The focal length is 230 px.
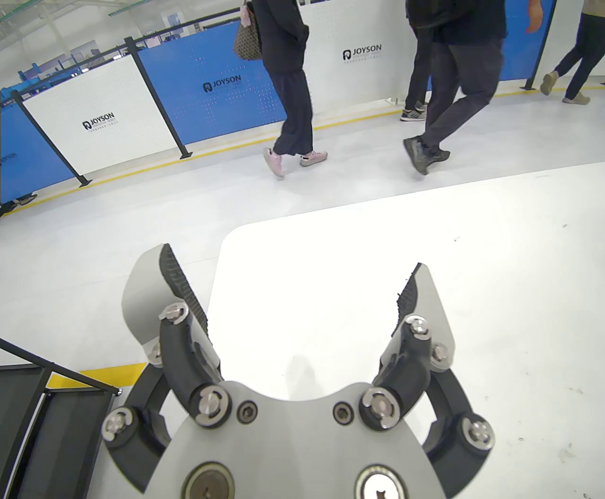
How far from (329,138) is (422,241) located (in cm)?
227.4

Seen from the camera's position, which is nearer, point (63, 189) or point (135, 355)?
point (135, 355)

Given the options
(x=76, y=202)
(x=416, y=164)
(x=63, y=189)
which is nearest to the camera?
(x=416, y=164)

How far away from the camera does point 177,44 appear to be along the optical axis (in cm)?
191.9

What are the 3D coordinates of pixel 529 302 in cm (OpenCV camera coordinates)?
(28.5, 5.6, 25.4)

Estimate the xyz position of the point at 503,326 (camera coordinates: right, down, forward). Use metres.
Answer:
(0.238, 0.081, 0.244)

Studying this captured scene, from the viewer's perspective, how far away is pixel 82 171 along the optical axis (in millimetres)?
2494

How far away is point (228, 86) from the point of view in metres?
2.223

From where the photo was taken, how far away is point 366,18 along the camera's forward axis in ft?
6.391

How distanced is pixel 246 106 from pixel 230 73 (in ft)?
1.059

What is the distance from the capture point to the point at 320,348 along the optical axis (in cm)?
26.6

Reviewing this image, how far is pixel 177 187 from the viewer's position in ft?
6.938

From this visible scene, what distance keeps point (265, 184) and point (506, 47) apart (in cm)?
309.0

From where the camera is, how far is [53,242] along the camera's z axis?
187.3 cm

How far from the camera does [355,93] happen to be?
241.4 centimetres

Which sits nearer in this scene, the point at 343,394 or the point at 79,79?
the point at 343,394

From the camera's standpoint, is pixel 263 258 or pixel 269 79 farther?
pixel 269 79

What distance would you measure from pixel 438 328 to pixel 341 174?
1.865m

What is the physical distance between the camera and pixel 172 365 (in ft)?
0.231

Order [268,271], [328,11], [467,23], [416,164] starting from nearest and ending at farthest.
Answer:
[268,271] < [467,23] < [416,164] < [328,11]

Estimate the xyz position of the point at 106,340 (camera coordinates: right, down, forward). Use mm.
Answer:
(-980, 445, 1127)

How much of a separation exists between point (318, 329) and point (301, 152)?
1.750 m

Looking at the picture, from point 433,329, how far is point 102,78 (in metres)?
3.187
